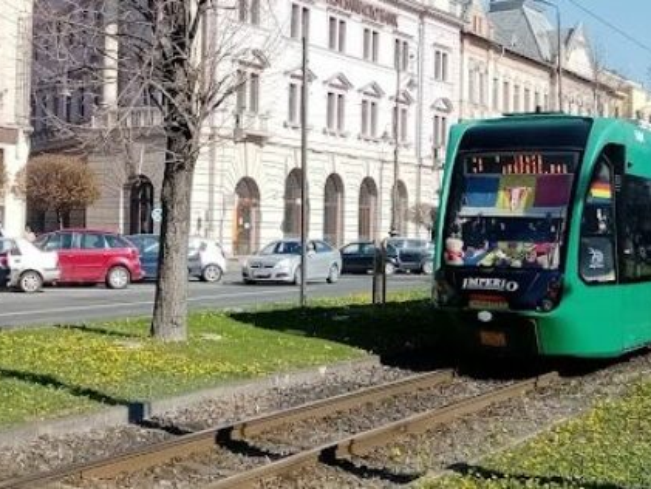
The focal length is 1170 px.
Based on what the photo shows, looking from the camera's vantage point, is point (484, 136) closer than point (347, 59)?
Yes

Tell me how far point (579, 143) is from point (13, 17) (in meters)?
33.3

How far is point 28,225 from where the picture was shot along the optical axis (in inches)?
2150

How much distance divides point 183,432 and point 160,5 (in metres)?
6.07

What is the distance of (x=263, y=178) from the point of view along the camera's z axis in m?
54.8

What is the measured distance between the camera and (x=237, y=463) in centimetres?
933

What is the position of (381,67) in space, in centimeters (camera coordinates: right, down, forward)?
(302, -963, 6368)

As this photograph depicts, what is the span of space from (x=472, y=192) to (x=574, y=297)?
192 cm

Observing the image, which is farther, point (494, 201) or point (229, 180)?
point (229, 180)

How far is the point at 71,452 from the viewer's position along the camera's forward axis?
9491 millimetres

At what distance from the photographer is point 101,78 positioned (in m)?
15.4

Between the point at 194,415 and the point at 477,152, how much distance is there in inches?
214

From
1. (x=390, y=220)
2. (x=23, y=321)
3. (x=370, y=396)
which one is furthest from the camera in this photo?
(x=390, y=220)

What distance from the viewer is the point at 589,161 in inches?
552

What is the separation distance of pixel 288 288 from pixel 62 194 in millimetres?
15815

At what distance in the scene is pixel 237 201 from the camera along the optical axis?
177 feet

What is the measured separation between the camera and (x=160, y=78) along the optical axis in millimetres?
14804

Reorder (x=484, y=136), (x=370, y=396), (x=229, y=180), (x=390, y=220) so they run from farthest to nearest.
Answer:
(x=390, y=220), (x=229, y=180), (x=484, y=136), (x=370, y=396)

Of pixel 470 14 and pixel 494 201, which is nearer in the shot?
pixel 494 201

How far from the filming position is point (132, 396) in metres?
11.4

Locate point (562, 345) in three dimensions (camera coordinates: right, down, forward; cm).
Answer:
(281, 120, 1398)

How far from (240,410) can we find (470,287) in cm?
376

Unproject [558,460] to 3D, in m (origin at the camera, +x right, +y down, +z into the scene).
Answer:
(1.75, 1.62, 8.83)
